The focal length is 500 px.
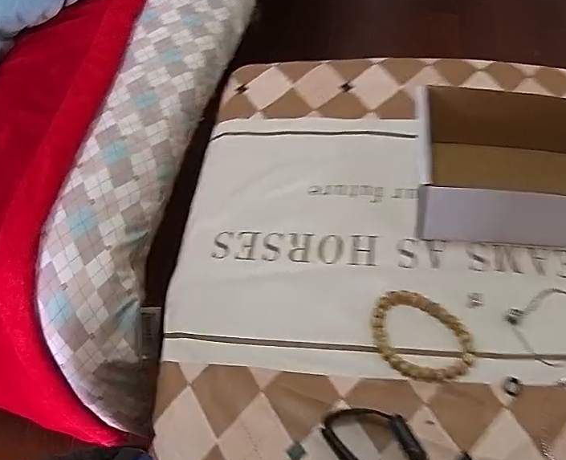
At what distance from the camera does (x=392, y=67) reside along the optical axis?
0.545 meters

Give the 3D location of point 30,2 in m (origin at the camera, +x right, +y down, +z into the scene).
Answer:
(-0.393, -0.357, 0.625)

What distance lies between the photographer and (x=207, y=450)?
13.29 inches

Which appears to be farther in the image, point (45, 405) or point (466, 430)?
point (45, 405)

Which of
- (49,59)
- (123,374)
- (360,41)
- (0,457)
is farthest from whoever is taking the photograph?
(360,41)

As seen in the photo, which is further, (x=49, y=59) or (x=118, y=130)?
(x=49, y=59)

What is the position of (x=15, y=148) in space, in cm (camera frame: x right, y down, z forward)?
(-30.6, -10.2, 50.0)

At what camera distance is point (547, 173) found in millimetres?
425

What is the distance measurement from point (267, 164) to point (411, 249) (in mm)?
169

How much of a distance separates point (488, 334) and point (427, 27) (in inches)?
48.42

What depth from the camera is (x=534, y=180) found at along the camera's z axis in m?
0.423

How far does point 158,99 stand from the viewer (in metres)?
0.576

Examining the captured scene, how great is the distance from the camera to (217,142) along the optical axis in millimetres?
520

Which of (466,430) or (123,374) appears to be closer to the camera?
(466,430)

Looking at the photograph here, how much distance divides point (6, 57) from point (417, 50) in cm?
102.8

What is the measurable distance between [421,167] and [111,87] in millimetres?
405

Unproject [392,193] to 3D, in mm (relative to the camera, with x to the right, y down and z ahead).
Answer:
(98, -34, 441)

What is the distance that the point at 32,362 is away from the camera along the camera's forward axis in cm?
44.3

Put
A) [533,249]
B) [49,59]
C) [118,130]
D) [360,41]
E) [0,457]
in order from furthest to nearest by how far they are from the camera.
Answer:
1. [360,41]
2. [0,457]
3. [49,59]
4. [118,130]
5. [533,249]

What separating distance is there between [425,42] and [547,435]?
4.024ft

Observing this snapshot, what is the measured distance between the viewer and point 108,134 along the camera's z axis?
52.9cm

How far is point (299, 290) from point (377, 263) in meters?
0.068

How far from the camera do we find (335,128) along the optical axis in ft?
1.643
